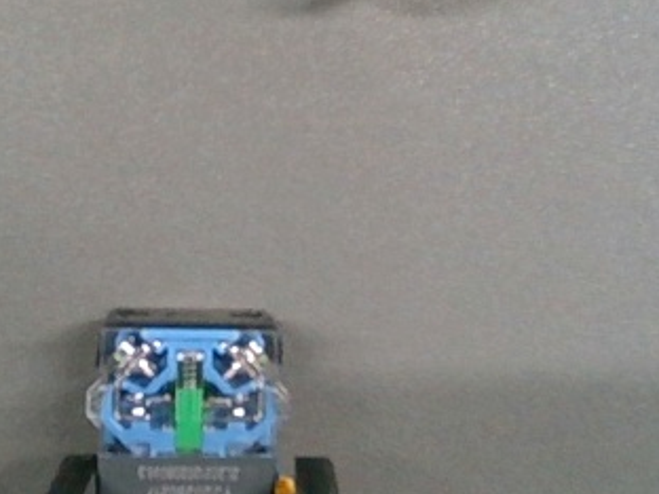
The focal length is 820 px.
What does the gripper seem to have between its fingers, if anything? A blue and black device with a clear cover
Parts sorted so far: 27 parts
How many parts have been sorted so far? 27 parts
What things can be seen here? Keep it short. A blue and black device with a green part, dark gripper fingers, a grey surface
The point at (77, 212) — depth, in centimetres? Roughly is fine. 17 cm
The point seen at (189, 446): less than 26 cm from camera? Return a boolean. true
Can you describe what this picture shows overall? A plain grey surface fills most of the view. Near the bottom left is a blue and black device with a clear cover, metal screws and a green part in the middle, with dark pieces on either side at the bottom edge. A blurry dark shadow or object shows at the top edge.
